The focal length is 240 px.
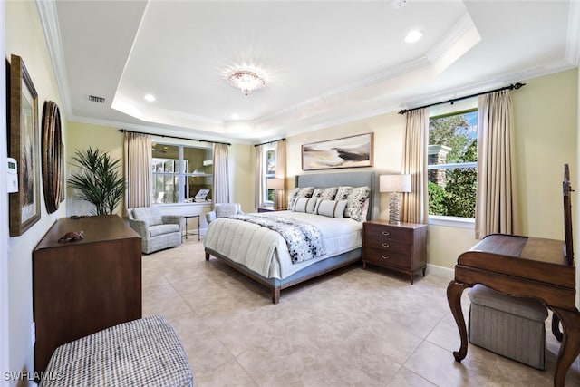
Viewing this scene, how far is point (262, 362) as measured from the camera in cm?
172

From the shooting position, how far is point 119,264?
1656mm

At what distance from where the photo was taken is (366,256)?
3.52 m

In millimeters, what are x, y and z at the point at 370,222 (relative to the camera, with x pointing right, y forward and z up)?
(1169, 3508, -423)

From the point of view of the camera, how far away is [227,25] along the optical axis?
7.61 feet

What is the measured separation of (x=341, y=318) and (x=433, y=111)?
9.90 ft

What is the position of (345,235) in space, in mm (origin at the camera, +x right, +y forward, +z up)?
(777, 3355, -581)

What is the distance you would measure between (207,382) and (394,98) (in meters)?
3.79

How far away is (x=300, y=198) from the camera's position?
4629mm

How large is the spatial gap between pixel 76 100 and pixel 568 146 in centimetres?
609

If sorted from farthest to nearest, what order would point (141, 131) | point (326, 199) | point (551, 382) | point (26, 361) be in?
point (141, 131)
point (326, 199)
point (551, 382)
point (26, 361)

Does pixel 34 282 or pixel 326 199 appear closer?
pixel 34 282

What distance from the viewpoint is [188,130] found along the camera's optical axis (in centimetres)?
545

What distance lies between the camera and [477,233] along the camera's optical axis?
9.65ft

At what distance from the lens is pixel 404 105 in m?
3.60

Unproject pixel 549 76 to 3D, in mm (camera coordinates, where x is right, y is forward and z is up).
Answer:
(2733, 2533, 1231)

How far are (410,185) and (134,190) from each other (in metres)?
5.13

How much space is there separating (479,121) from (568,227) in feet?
6.58

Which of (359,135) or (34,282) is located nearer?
(34,282)

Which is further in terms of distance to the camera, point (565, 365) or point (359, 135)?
point (359, 135)

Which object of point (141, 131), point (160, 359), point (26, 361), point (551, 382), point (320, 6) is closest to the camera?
point (160, 359)

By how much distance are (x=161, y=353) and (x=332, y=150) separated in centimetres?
419

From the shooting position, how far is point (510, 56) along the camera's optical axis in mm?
2330
